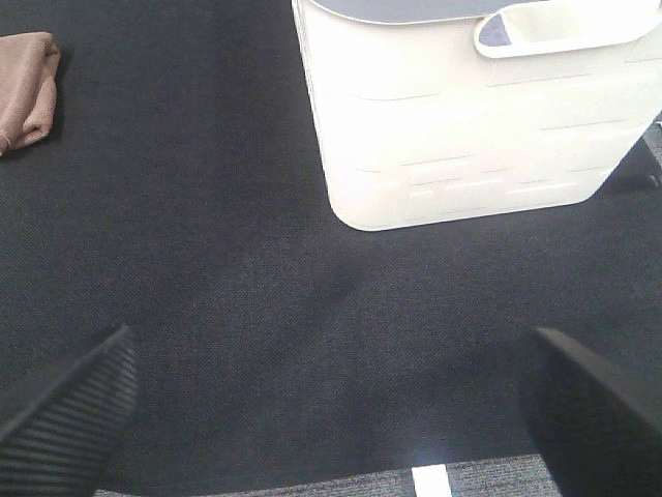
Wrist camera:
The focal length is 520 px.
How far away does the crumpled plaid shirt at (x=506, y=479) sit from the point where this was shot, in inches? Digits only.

No crumpled plaid shirt visible.

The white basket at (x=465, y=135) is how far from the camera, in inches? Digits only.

12.1

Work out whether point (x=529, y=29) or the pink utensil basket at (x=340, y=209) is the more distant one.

Not found.

